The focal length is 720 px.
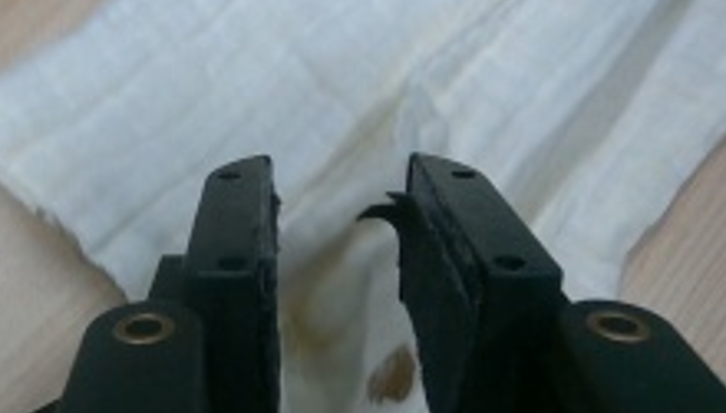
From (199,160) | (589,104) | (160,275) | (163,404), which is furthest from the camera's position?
(589,104)

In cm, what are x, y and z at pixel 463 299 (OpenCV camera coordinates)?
(1.1, 1.1, 8.4)

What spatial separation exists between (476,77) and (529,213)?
0.034 metres

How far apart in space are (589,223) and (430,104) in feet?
0.148

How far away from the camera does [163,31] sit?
0.542ft

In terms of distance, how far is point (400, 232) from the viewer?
11.4 cm

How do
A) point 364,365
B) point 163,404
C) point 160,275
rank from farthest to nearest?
point 364,365, point 160,275, point 163,404

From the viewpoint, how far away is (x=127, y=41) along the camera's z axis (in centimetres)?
16.2

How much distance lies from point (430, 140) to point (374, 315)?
46 mm

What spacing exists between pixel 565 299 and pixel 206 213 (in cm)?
4.5

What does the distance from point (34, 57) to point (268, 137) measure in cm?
5.7

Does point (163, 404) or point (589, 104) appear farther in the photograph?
point (589, 104)

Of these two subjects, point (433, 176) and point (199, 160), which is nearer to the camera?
point (433, 176)

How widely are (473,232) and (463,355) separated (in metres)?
0.015

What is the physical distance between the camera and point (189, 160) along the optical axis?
6.08 inches

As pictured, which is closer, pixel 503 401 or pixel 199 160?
pixel 503 401

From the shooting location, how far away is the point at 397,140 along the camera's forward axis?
15.7 cm

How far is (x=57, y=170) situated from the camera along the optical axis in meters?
0.146

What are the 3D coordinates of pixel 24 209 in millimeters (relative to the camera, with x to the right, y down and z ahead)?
(-73, 1, 149)

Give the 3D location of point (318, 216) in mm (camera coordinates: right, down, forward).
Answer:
(-9, 2, 140)

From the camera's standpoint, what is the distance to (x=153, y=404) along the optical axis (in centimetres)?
6.1

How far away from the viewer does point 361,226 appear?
137 mm

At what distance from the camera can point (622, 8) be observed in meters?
0.191
